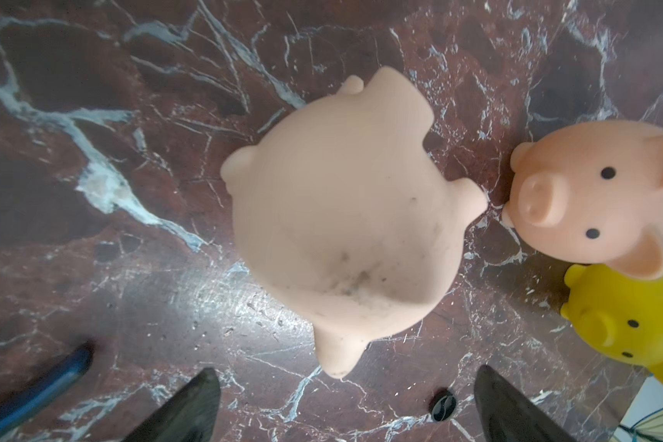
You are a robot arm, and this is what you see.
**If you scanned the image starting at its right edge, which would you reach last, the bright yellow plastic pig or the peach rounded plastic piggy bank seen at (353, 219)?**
The peach rounded plastic piggy bank.

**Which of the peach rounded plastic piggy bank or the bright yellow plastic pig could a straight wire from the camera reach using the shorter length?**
The peach rounded plastic piggy bank.

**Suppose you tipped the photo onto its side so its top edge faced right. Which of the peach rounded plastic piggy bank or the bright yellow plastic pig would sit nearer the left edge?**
The bright yellow plastic pig.

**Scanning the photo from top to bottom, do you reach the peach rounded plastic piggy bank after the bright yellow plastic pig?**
No.

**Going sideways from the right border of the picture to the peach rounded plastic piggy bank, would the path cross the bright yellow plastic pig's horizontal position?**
Yes.

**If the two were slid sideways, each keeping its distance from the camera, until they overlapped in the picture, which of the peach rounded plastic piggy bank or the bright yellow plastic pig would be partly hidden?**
The bright yellow plastic pig.

